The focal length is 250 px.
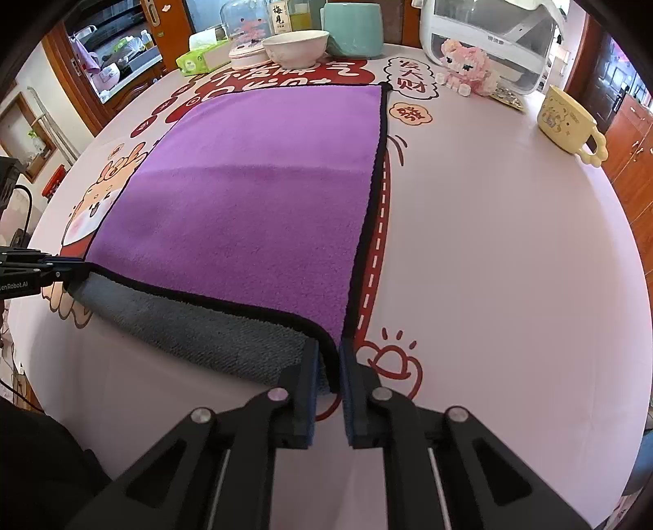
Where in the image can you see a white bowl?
[295,47]

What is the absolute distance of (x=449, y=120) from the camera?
221mm

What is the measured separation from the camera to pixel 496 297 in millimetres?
141

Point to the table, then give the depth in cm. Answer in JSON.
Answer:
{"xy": [509, 265], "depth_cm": 14.8}

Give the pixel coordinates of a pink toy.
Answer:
(469,65)

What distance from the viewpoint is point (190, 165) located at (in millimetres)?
207

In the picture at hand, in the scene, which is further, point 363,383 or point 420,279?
point 420,279

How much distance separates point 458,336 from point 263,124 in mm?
263

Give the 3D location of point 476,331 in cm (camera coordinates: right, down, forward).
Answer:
(9.3, 3.2, 13.4)

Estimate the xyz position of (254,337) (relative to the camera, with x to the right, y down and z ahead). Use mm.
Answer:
(-39, 31, 128)

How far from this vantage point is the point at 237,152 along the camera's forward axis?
20.6cm

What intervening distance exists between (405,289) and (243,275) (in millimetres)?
102

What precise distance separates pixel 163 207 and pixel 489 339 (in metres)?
0.28

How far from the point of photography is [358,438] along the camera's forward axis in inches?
2.39

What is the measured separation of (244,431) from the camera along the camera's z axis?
0.186 ft

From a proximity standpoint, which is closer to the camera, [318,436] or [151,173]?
[318,436]

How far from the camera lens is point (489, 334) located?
13.2 cm

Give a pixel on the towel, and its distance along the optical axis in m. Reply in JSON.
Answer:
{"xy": [253, 195], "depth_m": 0.181}

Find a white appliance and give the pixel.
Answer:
(497,29)

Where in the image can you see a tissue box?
(200, 56)

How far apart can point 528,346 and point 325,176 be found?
7.75 inches

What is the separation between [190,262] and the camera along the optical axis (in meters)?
0.16
